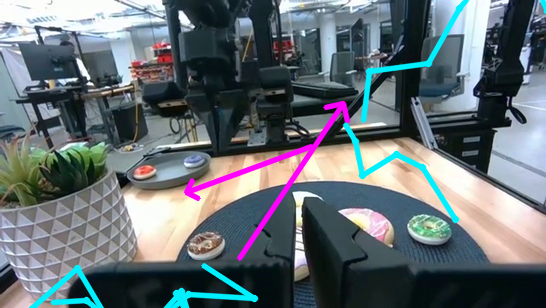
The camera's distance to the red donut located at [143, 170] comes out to 658 millimeters.
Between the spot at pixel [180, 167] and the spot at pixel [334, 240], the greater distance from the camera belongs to the spot at pixel [180, 167].
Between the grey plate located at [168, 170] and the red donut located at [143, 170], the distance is 56 millimeters.
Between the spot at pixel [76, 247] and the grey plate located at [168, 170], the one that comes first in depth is the spot at pixel [76, 247].
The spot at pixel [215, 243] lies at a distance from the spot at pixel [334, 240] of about 343 millimeters.
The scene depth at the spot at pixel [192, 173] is 628 millimeters.
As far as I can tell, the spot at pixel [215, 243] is 382 millimeters from the camera.
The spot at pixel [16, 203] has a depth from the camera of 325 millimeters.
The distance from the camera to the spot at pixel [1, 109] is 3483 millimeters.
